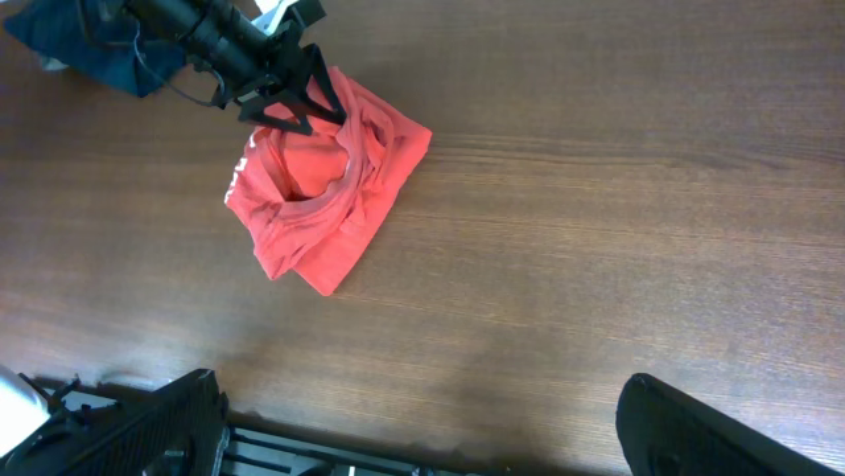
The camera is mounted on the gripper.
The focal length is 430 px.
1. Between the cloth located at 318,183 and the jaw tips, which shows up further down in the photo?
the jaw tips
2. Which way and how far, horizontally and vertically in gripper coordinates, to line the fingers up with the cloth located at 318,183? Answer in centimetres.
left: 11.4cm, down: 7.2cm
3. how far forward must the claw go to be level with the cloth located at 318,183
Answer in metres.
0.385m
